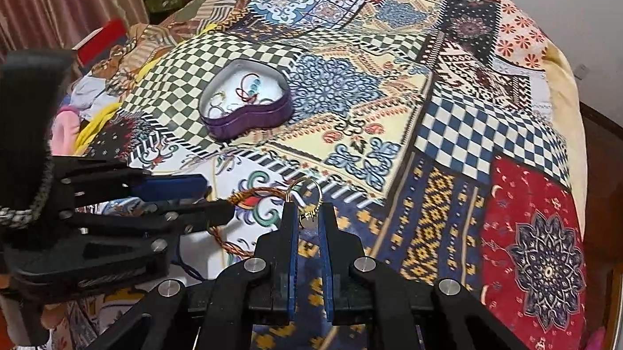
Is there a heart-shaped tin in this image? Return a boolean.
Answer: true
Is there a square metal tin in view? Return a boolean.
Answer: false
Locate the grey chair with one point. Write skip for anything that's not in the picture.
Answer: skip
